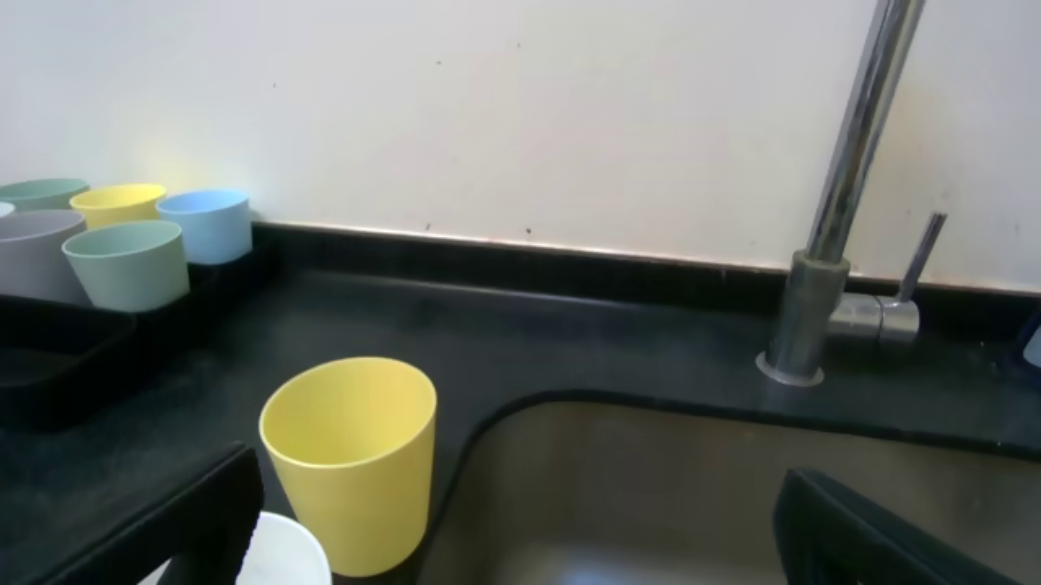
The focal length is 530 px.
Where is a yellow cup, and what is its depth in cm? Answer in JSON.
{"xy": [348, 415], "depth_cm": 27.8}
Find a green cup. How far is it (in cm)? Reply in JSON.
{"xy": [124, 257], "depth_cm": 38.5}
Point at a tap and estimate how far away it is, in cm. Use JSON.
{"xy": [822, 311], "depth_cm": 38.0}
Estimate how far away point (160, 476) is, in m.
0.314
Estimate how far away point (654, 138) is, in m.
0.462
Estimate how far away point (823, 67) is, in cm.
41.6
